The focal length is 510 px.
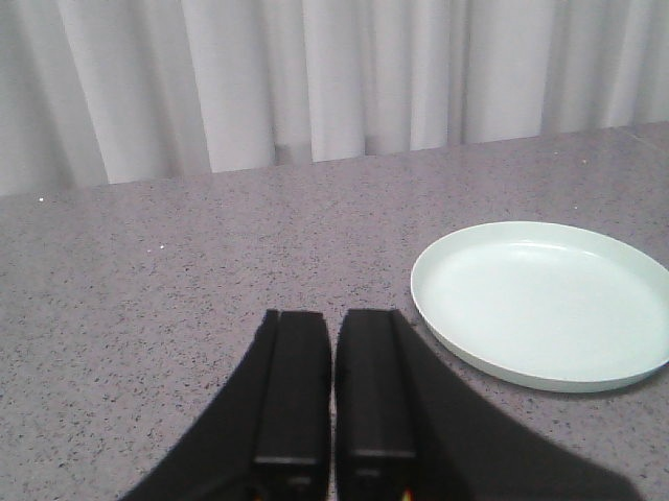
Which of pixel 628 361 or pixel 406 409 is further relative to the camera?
pixel 628 361

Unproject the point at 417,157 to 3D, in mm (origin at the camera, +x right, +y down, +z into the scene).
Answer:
(105, -90, 654)

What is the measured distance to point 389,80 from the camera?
2.169 ft

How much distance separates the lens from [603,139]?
653 mm

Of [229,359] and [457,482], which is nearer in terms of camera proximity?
[457,482]

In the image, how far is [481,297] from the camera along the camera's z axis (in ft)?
1.27

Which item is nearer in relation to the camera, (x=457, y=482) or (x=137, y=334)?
(x=457, y=482)

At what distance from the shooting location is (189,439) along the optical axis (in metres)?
0.07

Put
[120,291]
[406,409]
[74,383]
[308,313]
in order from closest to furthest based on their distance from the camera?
[406,409]
[308,313]
[74,383]
[120,291]

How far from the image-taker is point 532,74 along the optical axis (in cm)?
64.7

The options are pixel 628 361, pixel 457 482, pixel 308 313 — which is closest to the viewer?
pixel 457 482

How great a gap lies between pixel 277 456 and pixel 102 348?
35.2 centimetres

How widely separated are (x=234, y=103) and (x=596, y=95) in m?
0.48

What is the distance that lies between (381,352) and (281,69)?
0.60 m

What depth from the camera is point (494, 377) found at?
1.056ft

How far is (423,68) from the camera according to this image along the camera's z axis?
0.63 meters

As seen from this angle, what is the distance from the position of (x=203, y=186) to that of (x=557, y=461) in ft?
1.96

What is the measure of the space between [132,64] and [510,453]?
645mm

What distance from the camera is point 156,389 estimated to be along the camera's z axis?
33.8cm

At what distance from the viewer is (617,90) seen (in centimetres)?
67.5

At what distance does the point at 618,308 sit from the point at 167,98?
0.55 m

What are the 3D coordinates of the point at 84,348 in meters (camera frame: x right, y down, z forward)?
(-0.185, 0.089, 0.380)

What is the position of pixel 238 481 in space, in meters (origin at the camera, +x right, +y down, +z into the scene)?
(-0.012, 0.032, 0.065)
